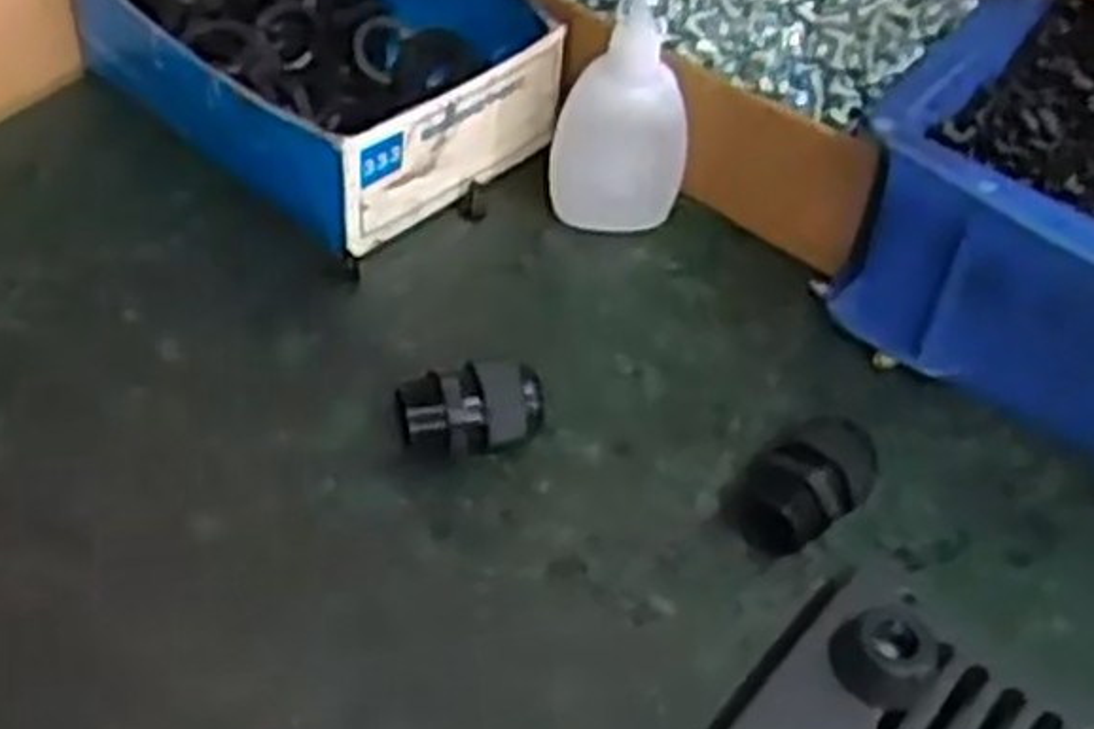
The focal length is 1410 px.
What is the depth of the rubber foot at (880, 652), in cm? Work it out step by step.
Edges: (846, 619), (922, 695)
Physical span ≈ 2.7 cm
Span in pixels = √((922 − 846)² + (695 − 619)²) = 107 px
Distance = focal length × physical span ÷ span in pixels = 1410 × 2.7 ÷ 107 = 35.6 cm
